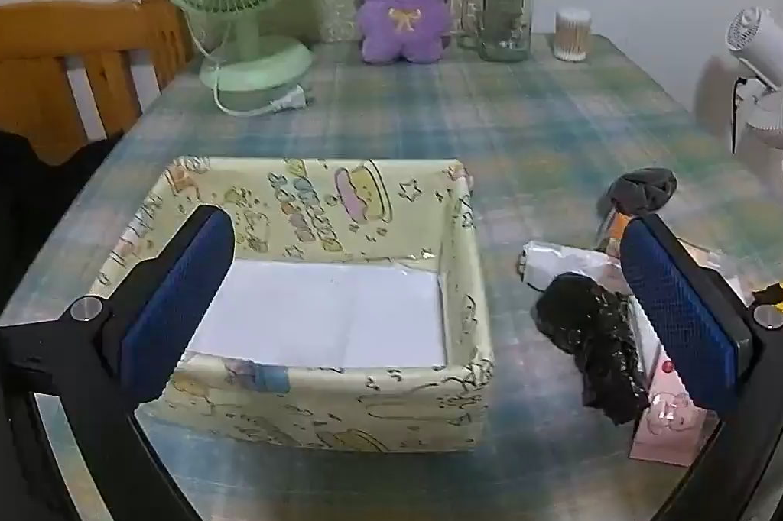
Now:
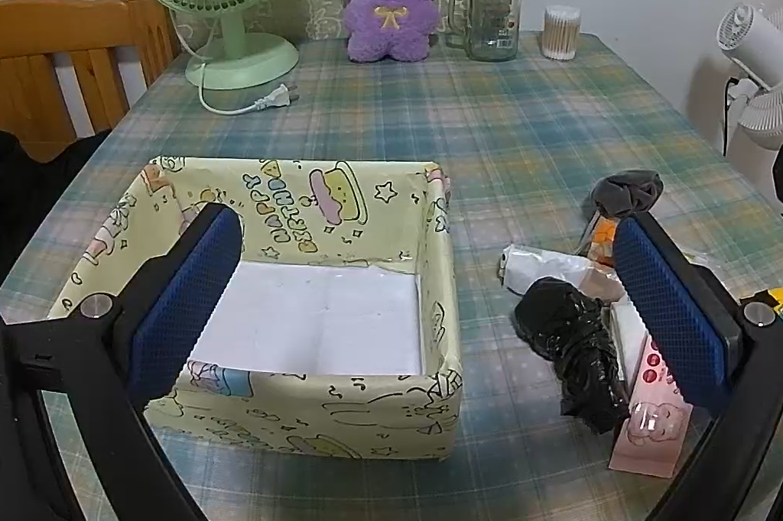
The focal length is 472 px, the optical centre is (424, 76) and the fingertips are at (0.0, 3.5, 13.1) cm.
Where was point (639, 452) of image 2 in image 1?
[659, 441]
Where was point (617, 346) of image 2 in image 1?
[636, 338]
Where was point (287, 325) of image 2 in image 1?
[314, 322]
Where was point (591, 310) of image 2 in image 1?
[611, 303]
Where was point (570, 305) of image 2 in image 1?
[590, 298]
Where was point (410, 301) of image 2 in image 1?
[433, 297]
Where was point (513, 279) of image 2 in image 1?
[533, 275]
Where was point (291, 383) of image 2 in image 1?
[328, 377]
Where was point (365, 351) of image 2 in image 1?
[392, 346]
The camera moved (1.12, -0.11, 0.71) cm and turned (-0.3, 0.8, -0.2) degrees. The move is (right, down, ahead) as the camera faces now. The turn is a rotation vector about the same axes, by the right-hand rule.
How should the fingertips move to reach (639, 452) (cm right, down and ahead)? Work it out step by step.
In image 1: (659, 441)
Lens distortion: noticeable, but triangulation still works here
With the camera's turn undone = (659, 441) rotated by (0.3, -0.8, 0.2) degrees = (649, 435)
Shift in y = 435 - 452 = -17 px
Pixels from centre = 435 - 76 = 359 px
Depth = (focal length * move down - pixels from centre * move ahead) / shift = (472 * (-0.11) - 359 * 0.71) / (-17) = (-51.92 - 254.89) / (-17) = -306.81 / (-17) = 18.0 cm
Right of the camera ~ 12.1 cm
Down from the camera ~ 21.2 cm
Offset = (right, down, depth) - fingertips = (12.1, 21.2, 18.0) - (0.0, 3.5, 13.1) = (12.1, 17.7, 4.9) cm
If I closed now, would that point be between the fingertips? no
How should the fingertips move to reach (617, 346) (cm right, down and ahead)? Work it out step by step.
In image 1: (636, 338)
Lens distortion: too large to triangulate
Depth ~ 24.1 cm
Right of the camera ~ 12.1 cm
Down from the camera ~ 16.9 cm
Offset = (right, down, depth) - fingertips = (12.1, 16.9, 24.1) - (0.0, 3.5, 13.1) = (12.1, 13.4, 11.0) cm
If I closed now, would that point be between the fingertips? no
